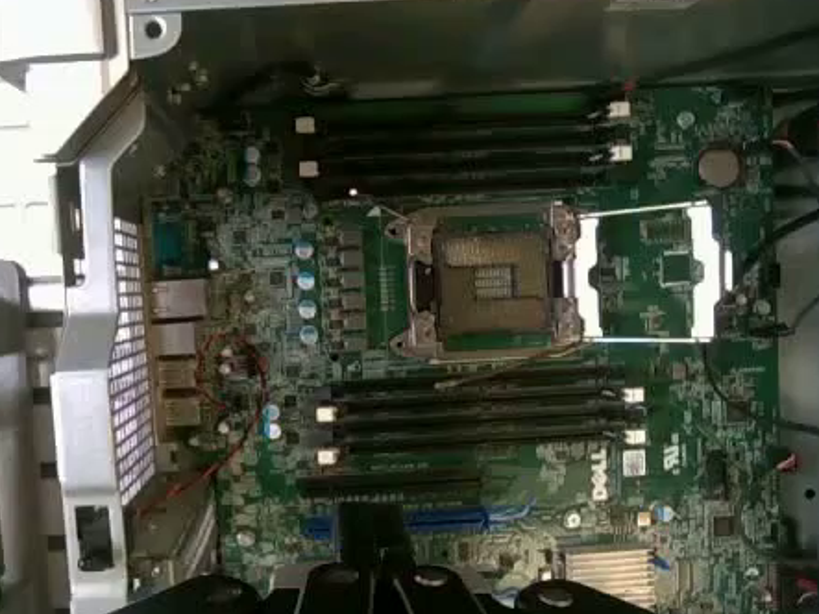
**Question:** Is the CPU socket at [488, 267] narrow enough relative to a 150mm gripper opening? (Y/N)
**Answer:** Y

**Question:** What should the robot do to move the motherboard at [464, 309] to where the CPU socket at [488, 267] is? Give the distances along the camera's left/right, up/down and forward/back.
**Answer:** Right: 12mm; up: 21mm; back: 1mm

